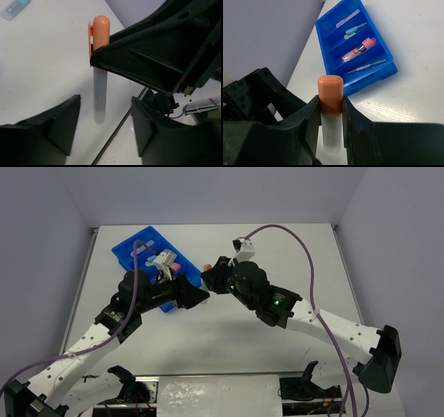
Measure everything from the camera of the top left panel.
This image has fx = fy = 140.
which one closer to camera, the surface at [121, 24] or the cloudy white plastic barrel near [100, 92]? Reply in plain English. -> The cloudy white plastic barrel near [100, 92] is nearer the lens.
In the actual world, the cloudy white plastic barrel near [100, 92] is how far from the surface at [214, 61], in mm? Reply in plain English. -> That's roughly 103 mm.
How far does the surface at [214, 61] lie from the point of view of this shot, in mm? Reply in plain English. -> About 109 mm from the camera.
